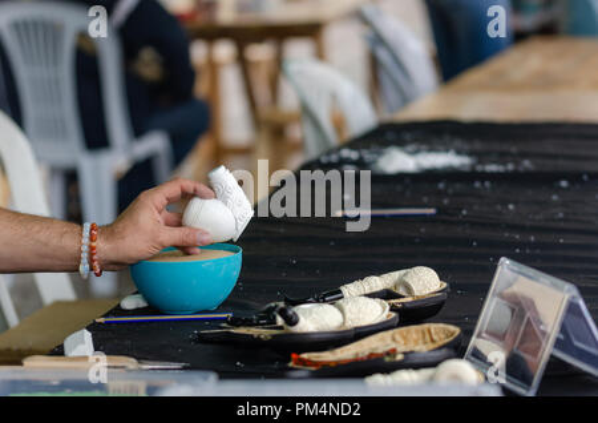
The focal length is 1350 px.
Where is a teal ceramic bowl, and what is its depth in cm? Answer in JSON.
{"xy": [189, 281], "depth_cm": 157.1}
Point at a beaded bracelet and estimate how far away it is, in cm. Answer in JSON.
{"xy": [95, 250], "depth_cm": 163.0}
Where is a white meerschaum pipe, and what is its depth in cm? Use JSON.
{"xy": [231, 197], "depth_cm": 163.0}
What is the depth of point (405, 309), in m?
1.489
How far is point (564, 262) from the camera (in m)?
1.794
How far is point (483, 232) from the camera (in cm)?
197.5
